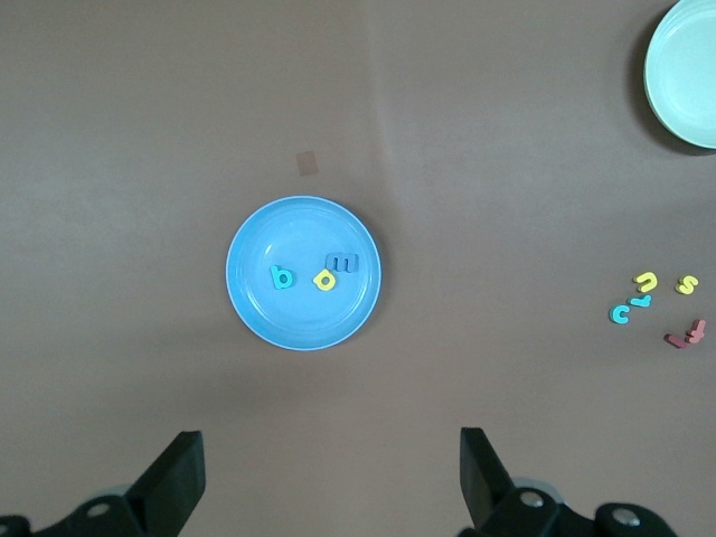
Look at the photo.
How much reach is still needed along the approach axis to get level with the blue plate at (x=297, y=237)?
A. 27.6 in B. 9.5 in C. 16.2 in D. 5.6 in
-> C.
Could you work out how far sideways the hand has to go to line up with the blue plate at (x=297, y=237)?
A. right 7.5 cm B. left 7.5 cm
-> B.
